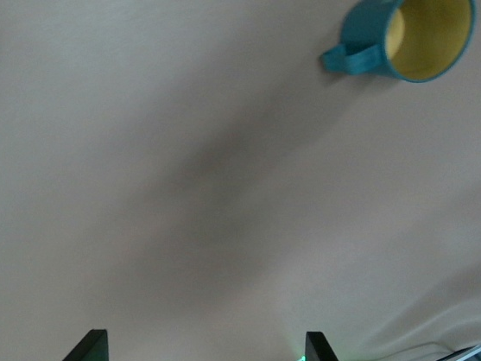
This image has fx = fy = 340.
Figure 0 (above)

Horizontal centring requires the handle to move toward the left.
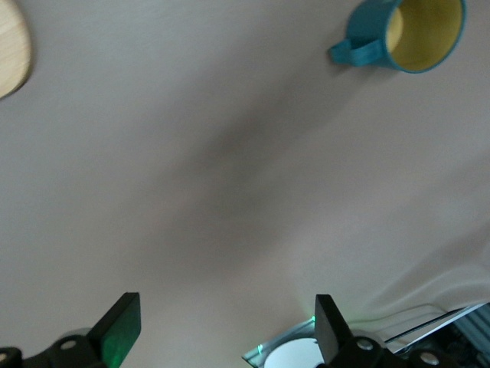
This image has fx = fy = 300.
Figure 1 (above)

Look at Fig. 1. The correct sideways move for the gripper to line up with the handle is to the right.
